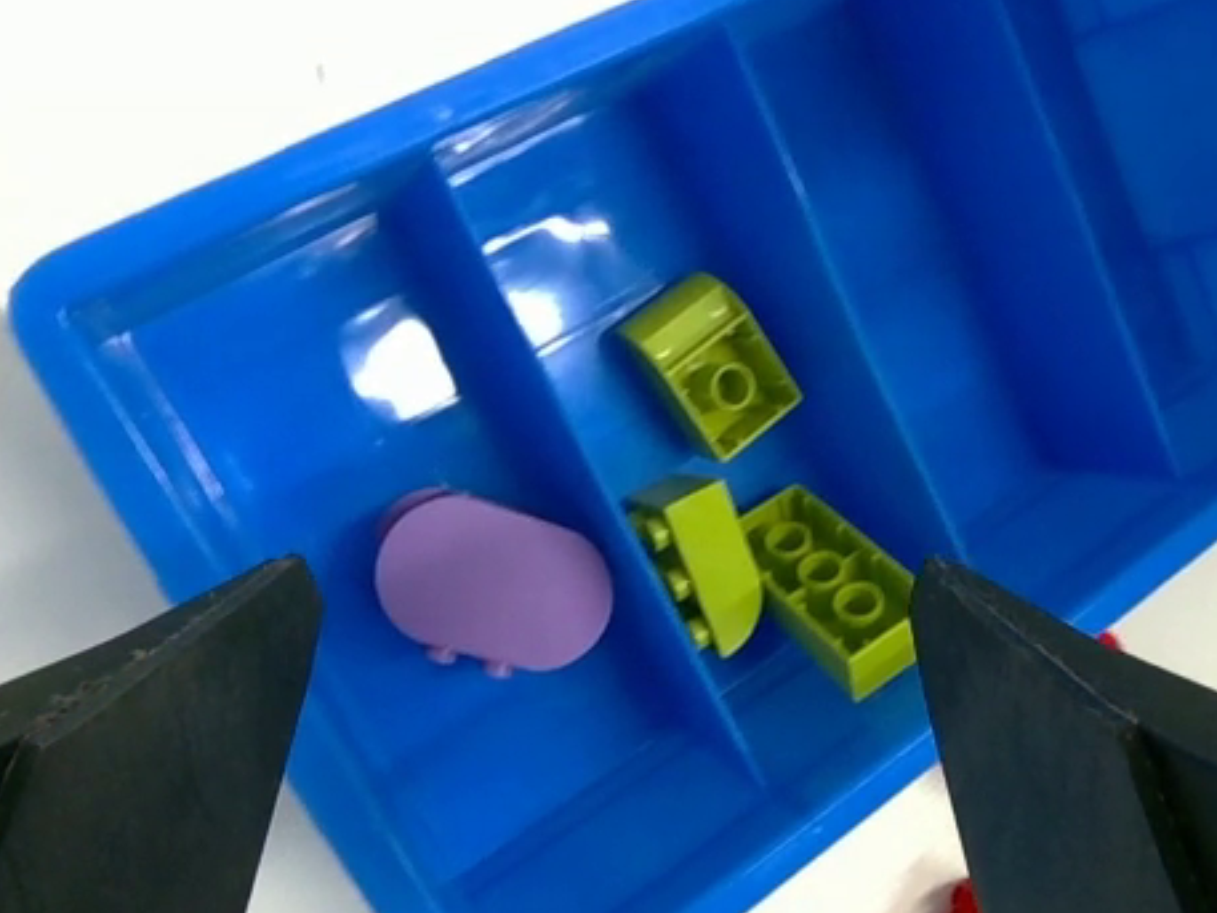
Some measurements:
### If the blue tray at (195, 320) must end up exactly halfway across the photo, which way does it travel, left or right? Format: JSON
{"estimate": "right"}

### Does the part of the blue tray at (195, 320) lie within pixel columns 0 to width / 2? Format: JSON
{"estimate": "yes"}

